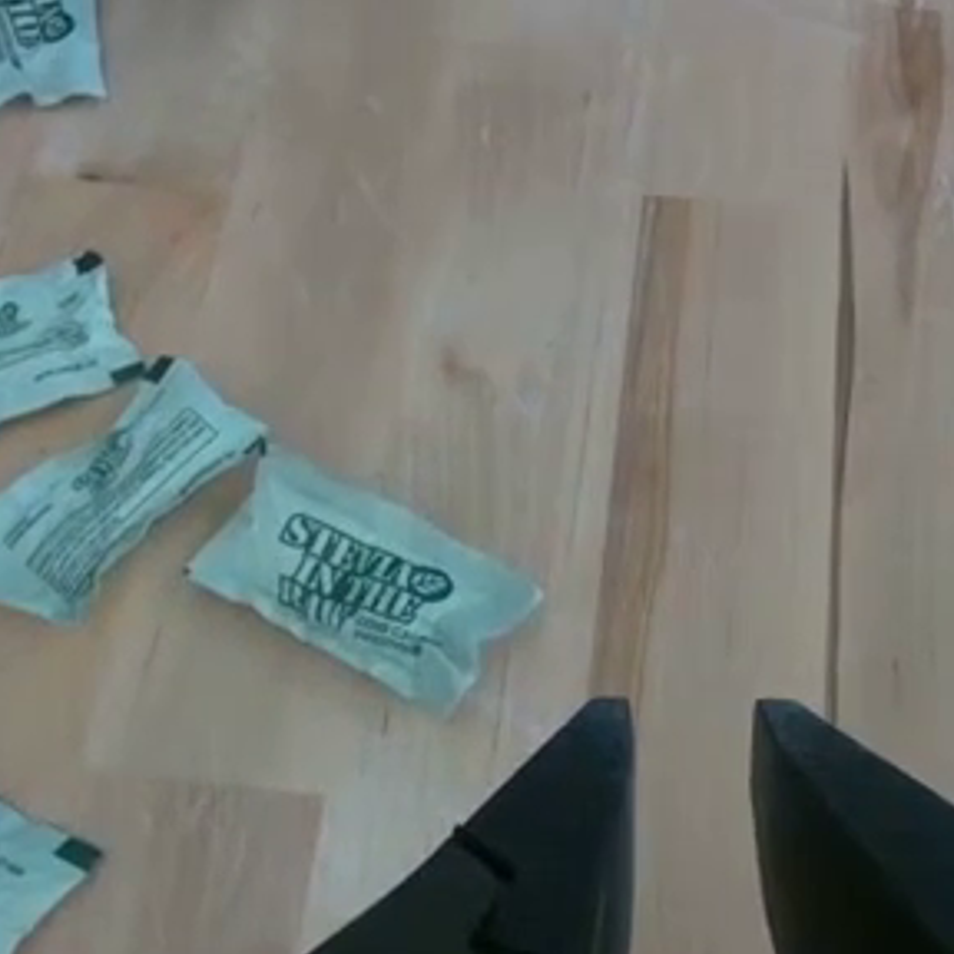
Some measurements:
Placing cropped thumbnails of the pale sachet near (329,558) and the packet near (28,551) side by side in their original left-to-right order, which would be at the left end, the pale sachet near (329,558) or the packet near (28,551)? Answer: The packet.
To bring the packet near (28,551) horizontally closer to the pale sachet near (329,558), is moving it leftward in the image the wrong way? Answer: Yes.
